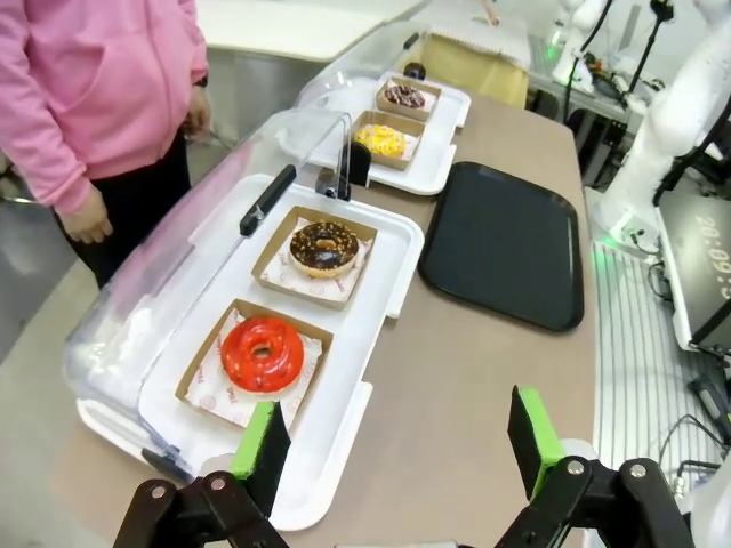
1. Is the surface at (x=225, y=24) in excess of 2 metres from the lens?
No.
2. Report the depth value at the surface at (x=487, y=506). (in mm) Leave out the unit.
391
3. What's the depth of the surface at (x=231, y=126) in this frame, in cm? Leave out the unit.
226.2
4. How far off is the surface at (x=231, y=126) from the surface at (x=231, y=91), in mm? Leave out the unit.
225
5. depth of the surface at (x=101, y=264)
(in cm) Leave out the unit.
83.1
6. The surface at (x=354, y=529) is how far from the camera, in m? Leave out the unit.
0.364
